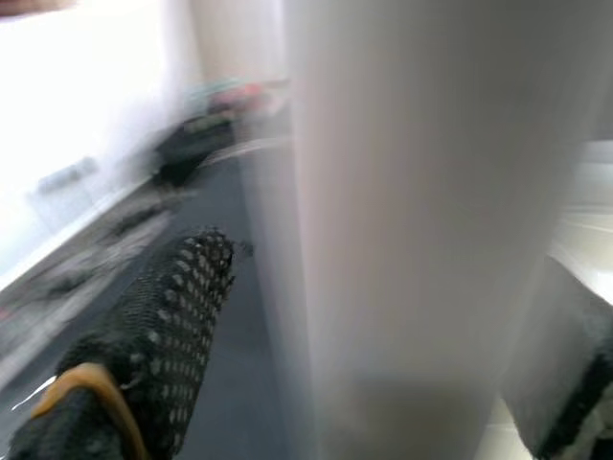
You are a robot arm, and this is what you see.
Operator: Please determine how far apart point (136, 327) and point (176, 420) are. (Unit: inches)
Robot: 0.7 in.
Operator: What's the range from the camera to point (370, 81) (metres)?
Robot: 0.050 m.
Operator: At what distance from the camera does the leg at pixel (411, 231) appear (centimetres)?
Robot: 6.0 cm.
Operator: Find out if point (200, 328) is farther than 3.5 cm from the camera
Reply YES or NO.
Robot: YES.
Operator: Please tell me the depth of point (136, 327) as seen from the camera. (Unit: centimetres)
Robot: 6.0 cm.
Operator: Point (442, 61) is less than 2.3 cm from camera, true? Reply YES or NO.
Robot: NO.
